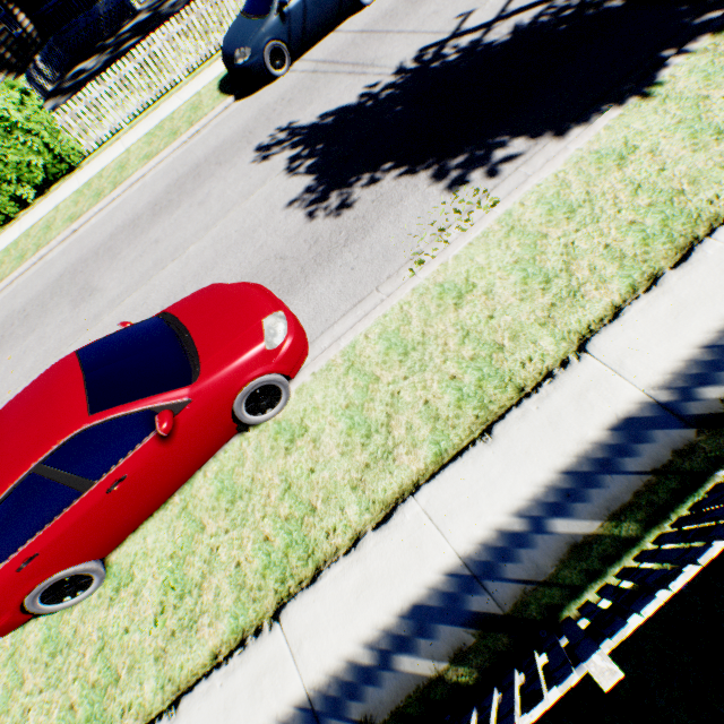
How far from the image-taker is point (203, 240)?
7.24 m

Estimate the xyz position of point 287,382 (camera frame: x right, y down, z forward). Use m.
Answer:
(-0.90, 0.25, 4.39)

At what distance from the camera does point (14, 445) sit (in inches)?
141

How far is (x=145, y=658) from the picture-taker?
3.78 m

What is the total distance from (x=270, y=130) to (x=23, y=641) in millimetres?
9781

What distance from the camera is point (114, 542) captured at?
4152 mm

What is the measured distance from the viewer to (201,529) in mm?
4223

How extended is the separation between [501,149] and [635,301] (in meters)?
3.22

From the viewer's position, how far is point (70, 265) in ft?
29.1

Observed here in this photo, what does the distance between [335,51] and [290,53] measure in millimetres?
1256

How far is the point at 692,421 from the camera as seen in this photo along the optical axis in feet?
10.1

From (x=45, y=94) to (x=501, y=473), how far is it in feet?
90.7

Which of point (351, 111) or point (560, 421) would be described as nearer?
point (560, 421)

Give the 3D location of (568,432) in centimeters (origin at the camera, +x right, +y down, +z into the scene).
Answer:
(191, 65, 335)

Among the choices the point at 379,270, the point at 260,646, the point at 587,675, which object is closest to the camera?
the point at 587,675

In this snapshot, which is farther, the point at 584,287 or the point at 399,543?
the point at 584,287

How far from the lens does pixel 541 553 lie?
3021mm

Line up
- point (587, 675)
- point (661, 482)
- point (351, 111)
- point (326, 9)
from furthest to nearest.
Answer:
1. point (326, 9)
2. point (351, 111)
3. point (661, 482)
4. point (587, 675)

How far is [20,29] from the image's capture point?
61.0ft

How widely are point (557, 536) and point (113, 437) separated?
420 cm

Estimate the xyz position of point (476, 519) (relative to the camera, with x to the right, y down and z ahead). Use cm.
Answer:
(105, 144, 330)

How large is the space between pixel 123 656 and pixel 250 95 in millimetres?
11828

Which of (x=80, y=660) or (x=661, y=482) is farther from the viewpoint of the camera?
(x=80, y=660)
